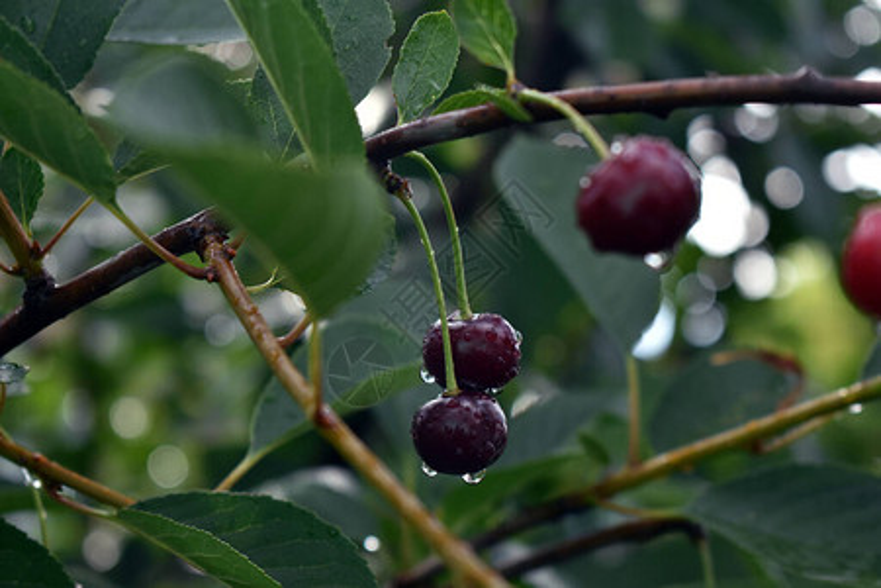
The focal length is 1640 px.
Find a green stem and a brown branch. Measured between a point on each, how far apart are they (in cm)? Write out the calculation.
Green stem: at (437, 291), depth ≈ 28.4 cm
Brown branch: at (598, 543), depth ≈ 40.4 cm
Offset in the image plane ≈ 7.3 cm
Depth offset = 40.4 - 28.4 = 12.0 cm
Distance = √(offset in the image plane² + depth offset²) = √(7.3² + 12.0²) = 14.0 cm
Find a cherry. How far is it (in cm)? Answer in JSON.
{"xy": [641, 198], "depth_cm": 24.8}
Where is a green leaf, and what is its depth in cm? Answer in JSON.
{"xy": [296, 216], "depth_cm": 21.5}
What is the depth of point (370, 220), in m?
0.217
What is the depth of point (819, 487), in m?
0.373
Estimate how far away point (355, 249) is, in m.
0.223
